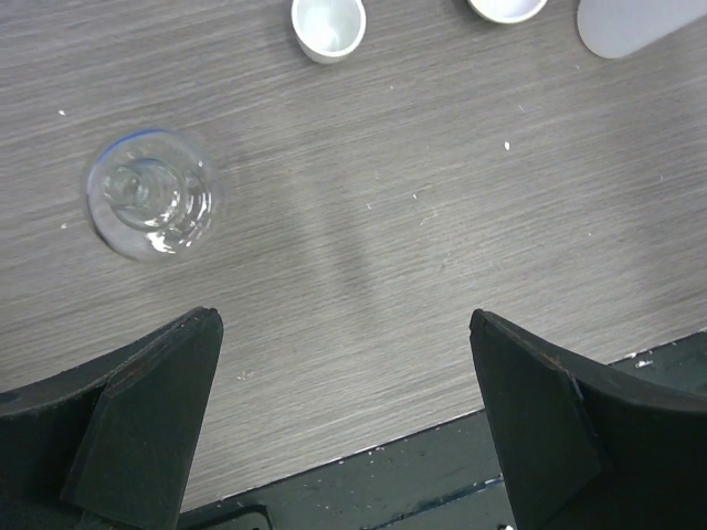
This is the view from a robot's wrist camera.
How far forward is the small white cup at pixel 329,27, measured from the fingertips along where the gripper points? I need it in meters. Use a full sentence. The approach-axis offset between the TCP and the small white cup at pixel 329,27 is 0.220 meters.
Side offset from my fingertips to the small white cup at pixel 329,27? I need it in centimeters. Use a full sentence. The arm's lateral step to align the jaws with the small white cup at pixel 329,27 is 1.1 centimeters to the left.
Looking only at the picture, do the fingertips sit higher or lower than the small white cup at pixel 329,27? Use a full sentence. In the picture, the fingertips appear lower than the small white cup at pixel 329,27.
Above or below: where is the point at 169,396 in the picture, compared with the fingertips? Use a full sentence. The point at 169,396 appears below the fingertips in the picture.
